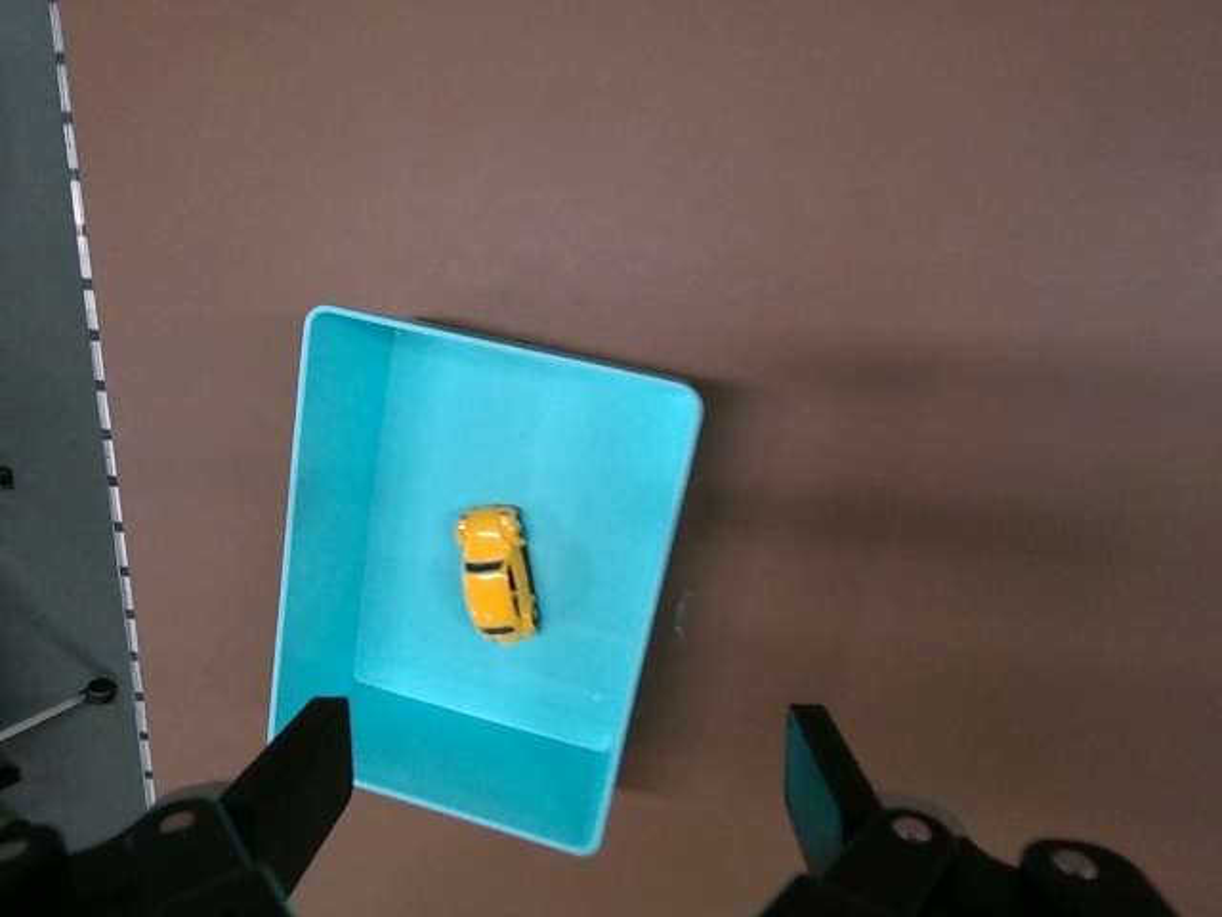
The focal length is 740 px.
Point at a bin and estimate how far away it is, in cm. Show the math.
Pixel: (337, 495)
Edge pixels: (404, 799), (509, 345)
Apparent span = √((509 - 404)² + (799 - 345)²) = 466 px
Physical span ≈ 32.2 cm
Depth = focal length × physical span / apparent span = 740 × 32.2 / 466 = 51.1 cm
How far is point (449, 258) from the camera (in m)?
0.519
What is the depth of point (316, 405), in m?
0.470
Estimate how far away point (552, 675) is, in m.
0.575
